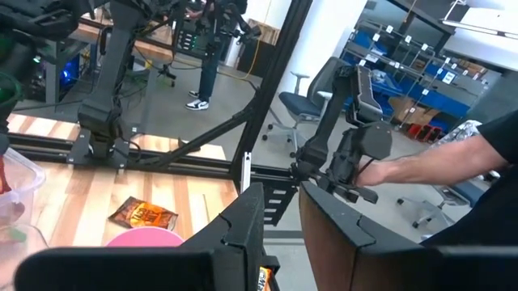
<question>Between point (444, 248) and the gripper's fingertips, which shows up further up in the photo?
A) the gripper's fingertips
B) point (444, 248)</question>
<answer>A)</answer>
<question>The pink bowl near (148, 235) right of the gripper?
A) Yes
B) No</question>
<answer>B)</answer>
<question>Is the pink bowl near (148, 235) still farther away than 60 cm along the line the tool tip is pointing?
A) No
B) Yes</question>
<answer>A)</answer>
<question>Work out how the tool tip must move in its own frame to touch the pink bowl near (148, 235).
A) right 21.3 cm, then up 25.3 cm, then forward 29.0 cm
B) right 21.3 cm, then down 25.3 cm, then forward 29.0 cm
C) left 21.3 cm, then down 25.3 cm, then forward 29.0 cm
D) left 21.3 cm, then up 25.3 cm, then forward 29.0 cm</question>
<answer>C)</answer>
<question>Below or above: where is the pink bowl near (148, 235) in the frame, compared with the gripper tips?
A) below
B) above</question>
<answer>A)</answer>
